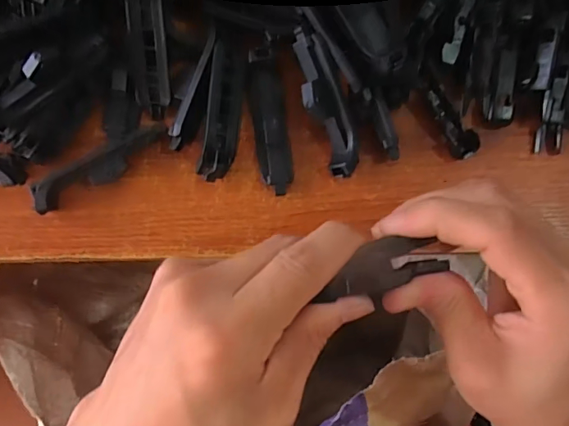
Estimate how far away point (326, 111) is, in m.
0.23
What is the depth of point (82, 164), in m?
0.24
